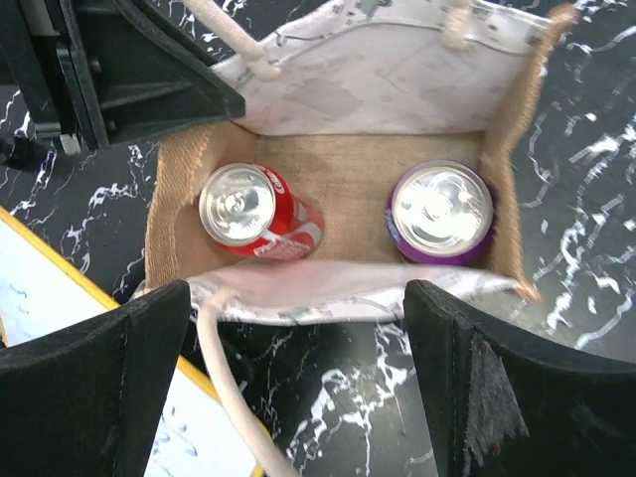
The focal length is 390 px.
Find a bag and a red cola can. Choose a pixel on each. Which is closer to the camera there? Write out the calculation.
Bag: pixel (365, 89), depth ≈ 28.2 cm
Red cola can: pixel (252, 214), depth ≈ 25.3 cm
Compare the depths: 25.3 < 28.2
Answer: red cola can
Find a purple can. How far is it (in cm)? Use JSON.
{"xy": [440, 208], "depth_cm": 22.2}
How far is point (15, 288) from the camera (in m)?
0.318
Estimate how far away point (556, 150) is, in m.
0.313
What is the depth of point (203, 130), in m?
0.248
